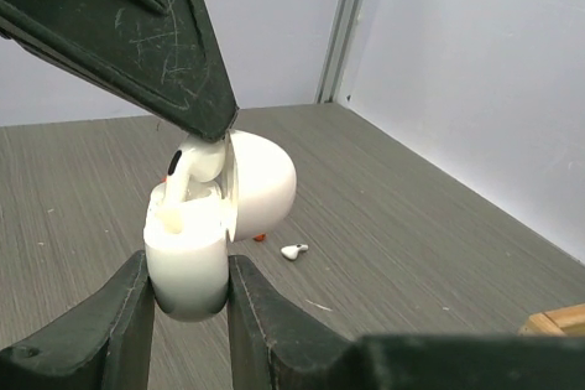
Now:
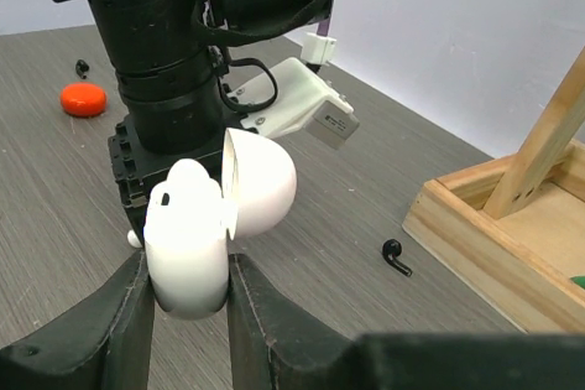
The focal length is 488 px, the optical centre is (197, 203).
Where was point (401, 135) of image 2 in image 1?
[506, 251]
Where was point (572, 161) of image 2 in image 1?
out of view
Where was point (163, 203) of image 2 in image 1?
moved
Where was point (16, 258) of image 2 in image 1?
hidden
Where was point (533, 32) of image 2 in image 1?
out of view
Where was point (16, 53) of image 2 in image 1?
[127, 136]
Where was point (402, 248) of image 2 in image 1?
hidden
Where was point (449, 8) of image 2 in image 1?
[568, 122]
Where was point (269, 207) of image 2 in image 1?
moved
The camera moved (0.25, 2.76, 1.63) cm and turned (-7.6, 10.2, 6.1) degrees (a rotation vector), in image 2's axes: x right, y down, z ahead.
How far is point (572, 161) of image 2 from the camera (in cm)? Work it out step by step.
In image 1: out of view, so can't triangulate
Estimated depth: about 49.3 cm
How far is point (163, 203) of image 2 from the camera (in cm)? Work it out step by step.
In image 1: it moved, so can't triangulate
Estimated depth: about 12.8 cm
